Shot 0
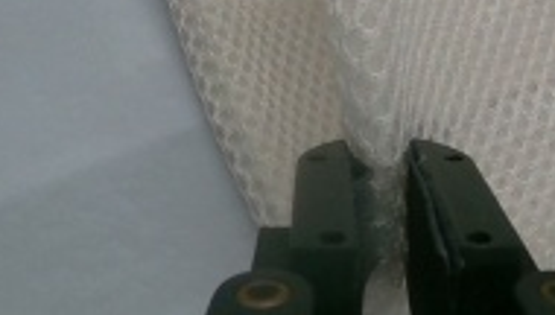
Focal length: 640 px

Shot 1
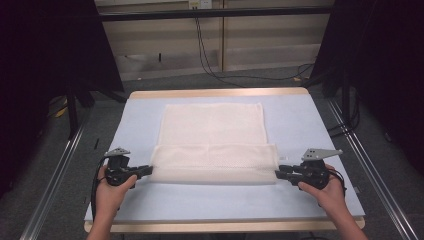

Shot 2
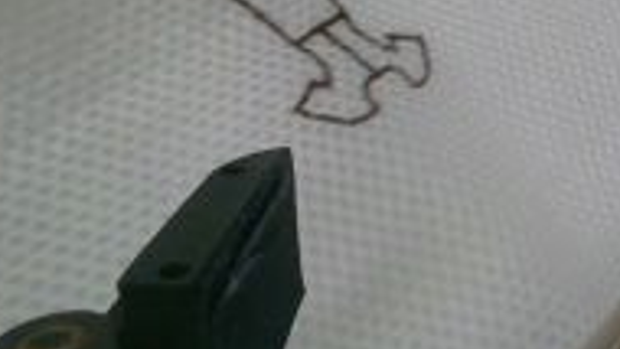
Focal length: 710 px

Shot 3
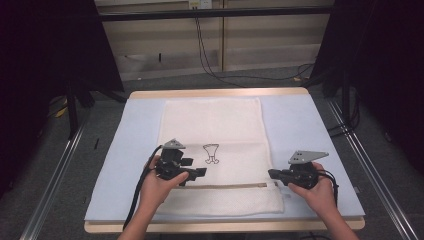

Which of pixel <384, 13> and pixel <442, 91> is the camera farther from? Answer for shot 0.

pixel <442, 91>

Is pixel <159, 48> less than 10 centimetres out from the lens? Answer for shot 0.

no

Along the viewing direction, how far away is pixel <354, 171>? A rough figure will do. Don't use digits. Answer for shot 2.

eighteen centimetres

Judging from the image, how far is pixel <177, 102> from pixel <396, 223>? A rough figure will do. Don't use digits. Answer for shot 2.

six centimetres

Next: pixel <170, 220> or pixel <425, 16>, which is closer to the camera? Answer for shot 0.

pixel <170, 220>

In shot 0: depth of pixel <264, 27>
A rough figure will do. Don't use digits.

seventeen centimetres

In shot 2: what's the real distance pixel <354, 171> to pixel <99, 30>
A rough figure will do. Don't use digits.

seven centimetres

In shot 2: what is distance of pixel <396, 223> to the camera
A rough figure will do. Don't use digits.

eighteen centimetres

